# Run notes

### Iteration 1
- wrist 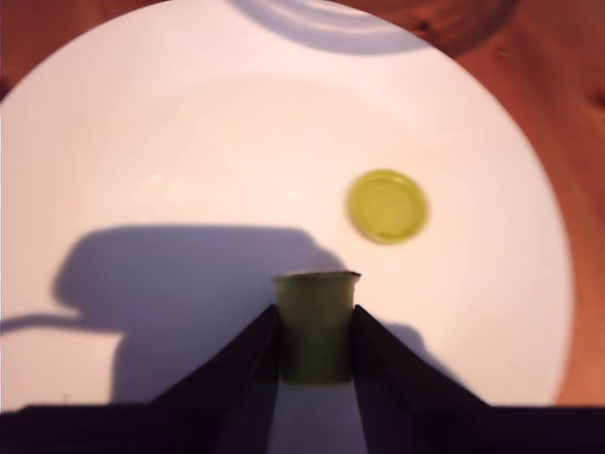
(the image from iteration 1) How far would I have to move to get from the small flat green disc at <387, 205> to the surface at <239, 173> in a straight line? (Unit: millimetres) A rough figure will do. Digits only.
58
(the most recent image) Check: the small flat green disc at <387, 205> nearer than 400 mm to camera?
Yes

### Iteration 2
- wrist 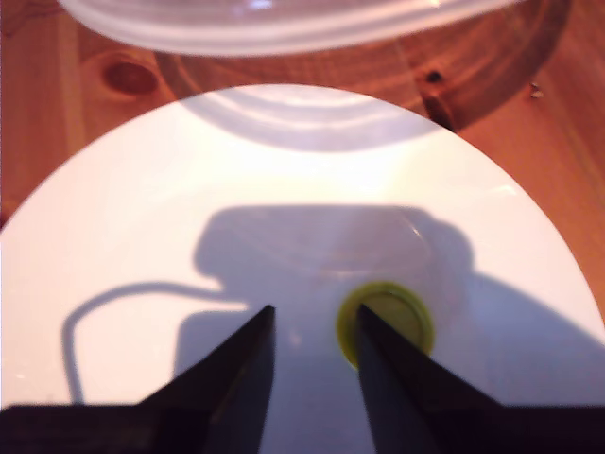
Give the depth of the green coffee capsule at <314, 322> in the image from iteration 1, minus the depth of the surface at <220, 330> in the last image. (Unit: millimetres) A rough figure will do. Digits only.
-32

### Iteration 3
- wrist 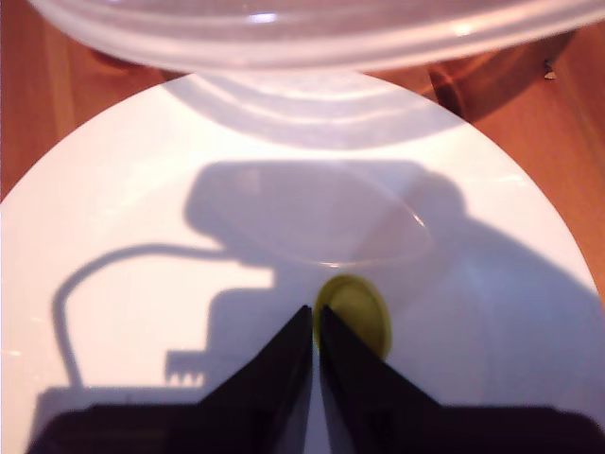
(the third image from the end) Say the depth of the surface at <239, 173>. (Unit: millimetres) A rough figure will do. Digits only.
162
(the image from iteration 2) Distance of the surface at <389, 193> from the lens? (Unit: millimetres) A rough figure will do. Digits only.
156
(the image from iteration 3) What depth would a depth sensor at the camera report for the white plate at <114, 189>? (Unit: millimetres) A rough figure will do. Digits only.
151
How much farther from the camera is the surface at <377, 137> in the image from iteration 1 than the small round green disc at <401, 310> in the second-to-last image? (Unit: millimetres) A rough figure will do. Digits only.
31
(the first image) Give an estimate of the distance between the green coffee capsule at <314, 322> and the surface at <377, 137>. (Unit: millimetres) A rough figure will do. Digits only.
91
